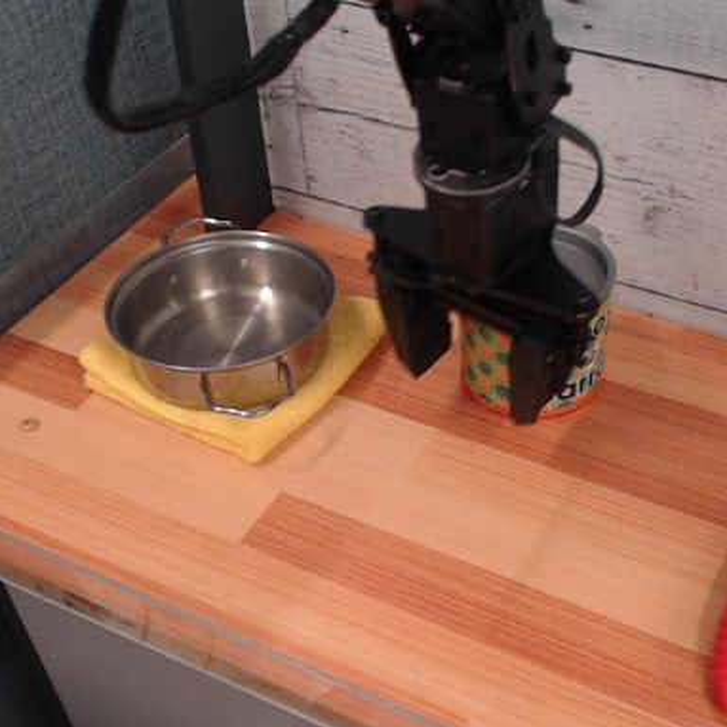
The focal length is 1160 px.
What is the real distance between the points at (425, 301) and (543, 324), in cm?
6.2
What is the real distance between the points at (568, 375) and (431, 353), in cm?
6.2
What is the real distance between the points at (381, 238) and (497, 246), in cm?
6.3
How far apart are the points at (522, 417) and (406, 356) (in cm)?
5.7
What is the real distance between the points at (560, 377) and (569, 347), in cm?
3.9
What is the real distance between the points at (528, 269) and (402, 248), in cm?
4.9
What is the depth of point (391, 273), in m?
0.443
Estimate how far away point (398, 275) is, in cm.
44.2
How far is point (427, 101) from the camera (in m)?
0.367
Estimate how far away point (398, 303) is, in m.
0.448
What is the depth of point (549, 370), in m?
0.422
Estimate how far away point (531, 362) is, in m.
0.422
